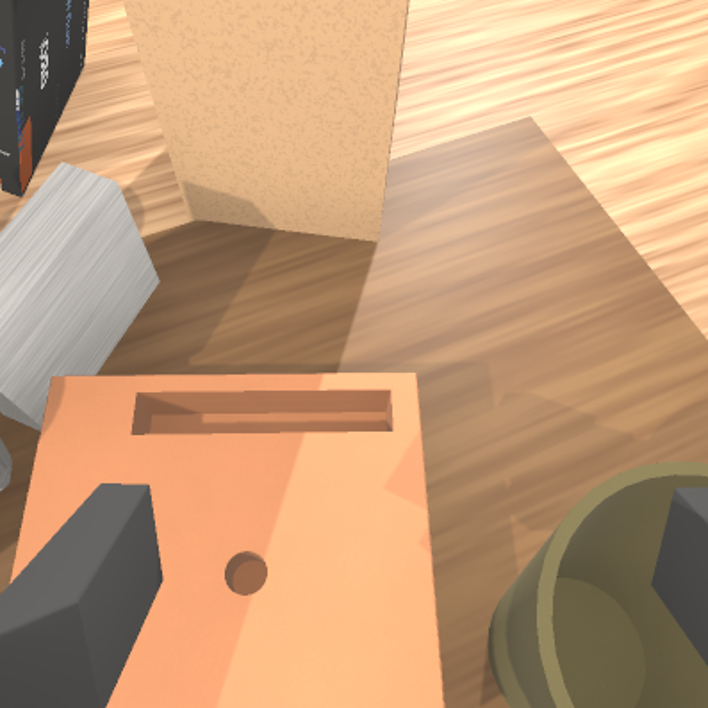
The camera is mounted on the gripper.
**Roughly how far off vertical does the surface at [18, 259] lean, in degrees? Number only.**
90

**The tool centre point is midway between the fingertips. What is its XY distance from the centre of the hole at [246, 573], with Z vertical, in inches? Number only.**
1.4

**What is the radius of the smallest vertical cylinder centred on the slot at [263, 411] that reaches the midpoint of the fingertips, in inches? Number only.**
2.4

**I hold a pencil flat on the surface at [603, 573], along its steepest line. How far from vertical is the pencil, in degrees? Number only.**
8

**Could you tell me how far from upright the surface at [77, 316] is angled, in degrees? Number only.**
0

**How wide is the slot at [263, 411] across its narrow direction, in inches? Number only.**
0.6

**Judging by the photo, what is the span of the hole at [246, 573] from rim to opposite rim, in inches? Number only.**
0.5

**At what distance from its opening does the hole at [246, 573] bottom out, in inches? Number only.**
0.6

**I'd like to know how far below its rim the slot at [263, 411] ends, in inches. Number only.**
0.7

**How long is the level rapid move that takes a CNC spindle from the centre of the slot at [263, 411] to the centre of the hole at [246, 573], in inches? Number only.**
1.9

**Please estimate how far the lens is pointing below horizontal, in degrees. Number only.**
61

